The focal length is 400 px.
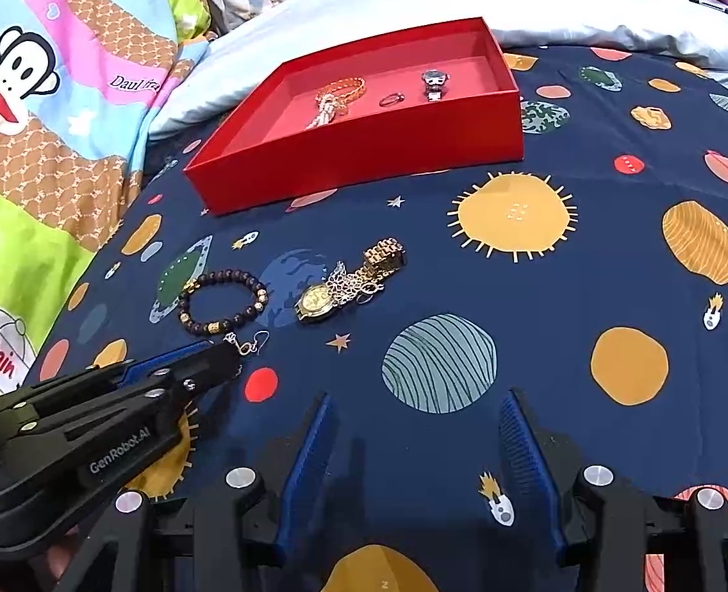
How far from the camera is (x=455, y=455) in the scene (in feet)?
0.450

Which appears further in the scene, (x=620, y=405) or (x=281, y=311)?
(x=281, y=311)

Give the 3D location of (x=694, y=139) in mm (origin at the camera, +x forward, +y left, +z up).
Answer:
(197, -234, 118)

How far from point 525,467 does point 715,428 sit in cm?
9.3

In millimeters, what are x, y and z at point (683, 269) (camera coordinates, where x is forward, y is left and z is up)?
(145, -152, 14)

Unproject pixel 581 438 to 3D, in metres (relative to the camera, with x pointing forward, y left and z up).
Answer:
(0.123, -0.078, -0.053)

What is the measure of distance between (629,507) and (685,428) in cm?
8.4

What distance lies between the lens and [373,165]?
247 millimetres

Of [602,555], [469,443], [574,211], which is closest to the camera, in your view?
[602,555]

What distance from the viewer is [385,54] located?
390 millimetres

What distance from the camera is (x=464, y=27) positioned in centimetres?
34.9

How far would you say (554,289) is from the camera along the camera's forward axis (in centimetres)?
16.6

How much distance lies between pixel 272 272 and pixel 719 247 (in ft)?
0.843

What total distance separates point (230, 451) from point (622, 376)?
6.88 inches

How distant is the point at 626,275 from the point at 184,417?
0.769ft

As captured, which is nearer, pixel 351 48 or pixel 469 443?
pixel 469 443

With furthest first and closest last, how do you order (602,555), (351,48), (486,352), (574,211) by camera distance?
(351,48) > (574,211) > (486,352) > (602,555)

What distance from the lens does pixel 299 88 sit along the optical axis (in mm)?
435

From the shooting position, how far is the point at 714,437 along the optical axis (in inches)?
3.88

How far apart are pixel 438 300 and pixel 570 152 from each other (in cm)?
14.0

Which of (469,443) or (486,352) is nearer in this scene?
(469,443)

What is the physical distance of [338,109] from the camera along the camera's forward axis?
35.4cm

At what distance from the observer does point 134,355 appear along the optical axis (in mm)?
238
